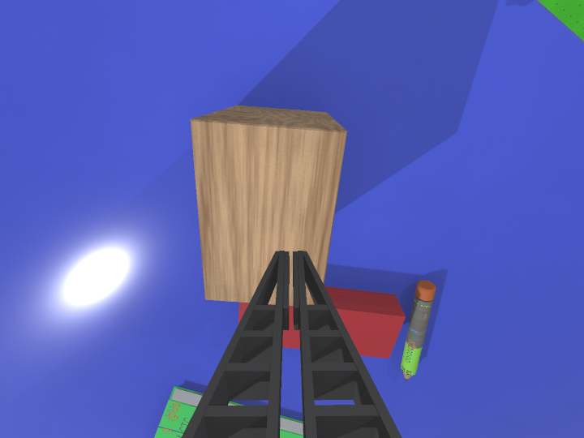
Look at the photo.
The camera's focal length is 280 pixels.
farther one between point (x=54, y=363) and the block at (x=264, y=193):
point (x=54, y=363)
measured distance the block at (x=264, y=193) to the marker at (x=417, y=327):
171 mm
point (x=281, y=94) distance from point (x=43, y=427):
406 mm
